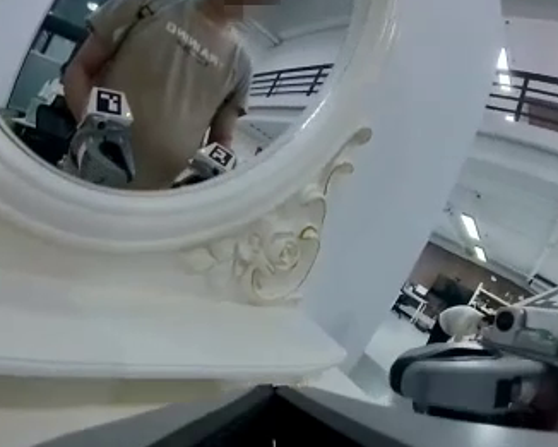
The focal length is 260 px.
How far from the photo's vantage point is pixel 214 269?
329 millimetres

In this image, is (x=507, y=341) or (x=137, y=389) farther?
(x=137, y=389)

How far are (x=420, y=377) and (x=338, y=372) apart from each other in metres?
0.416

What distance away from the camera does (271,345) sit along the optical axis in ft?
0.997

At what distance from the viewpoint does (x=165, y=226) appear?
0.257 m

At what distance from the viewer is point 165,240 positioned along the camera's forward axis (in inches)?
10.33

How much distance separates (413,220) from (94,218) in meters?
0.706

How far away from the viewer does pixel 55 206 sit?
187 millimetres

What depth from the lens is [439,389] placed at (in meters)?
0.123

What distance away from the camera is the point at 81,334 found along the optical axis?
17.0cm

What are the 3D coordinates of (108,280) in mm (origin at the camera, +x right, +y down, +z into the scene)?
(-188, 58, 248)

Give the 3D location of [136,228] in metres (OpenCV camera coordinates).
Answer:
(-0.142, 0.002, 0.238)

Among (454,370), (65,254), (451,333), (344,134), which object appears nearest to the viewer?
(454,370)

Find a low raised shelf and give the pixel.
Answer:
(36, 324)

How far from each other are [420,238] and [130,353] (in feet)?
2.658

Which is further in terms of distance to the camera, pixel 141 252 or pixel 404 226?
pixel 404 226

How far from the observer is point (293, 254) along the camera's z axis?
0.381m

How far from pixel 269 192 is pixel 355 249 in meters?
0.283
